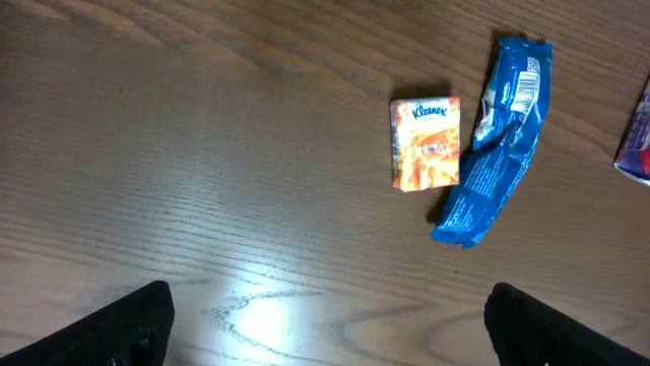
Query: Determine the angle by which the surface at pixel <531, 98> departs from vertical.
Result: 75 deg
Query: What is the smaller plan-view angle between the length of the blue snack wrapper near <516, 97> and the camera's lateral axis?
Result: 74 deg
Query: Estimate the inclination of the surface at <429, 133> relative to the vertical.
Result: 87 deg
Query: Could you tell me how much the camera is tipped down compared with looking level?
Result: 74 deg
